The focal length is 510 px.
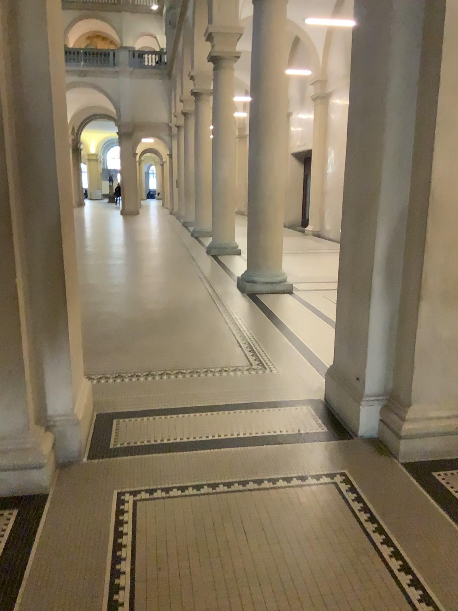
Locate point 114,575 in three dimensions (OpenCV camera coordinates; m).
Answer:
(-0.45, 1.10, 2.03)

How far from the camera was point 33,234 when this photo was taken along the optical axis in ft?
8.30

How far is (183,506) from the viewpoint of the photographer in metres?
2.46

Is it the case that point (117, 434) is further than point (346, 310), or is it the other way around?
point (346, 310)

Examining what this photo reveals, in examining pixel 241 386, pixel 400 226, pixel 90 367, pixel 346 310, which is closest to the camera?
pixel 400 226

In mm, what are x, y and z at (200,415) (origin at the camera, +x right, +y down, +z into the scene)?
(-188, 790, 3439)

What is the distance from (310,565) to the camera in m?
2.08

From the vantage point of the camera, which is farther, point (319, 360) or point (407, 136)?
point (319, 360)

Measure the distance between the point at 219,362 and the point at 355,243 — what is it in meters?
1.71

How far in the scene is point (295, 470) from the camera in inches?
109

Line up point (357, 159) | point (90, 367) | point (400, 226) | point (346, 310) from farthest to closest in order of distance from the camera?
point (90, 367)
point (346, 310)
point (357, 159)
point (400, 226)

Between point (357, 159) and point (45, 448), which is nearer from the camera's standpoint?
point (45, 448)

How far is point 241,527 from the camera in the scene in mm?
2311

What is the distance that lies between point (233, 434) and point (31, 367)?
129 centimetres

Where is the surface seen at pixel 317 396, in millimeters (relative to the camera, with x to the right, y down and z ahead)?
(664, 725, 3777)

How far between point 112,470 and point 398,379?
172cm

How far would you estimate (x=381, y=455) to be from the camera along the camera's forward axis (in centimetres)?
296

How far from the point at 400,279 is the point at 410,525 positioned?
4.25ft

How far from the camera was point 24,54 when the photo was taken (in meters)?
2.40

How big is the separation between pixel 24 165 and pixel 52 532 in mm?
1706

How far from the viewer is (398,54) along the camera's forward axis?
270cm

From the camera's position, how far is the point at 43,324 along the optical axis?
265 cm

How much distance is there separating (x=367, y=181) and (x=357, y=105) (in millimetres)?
498
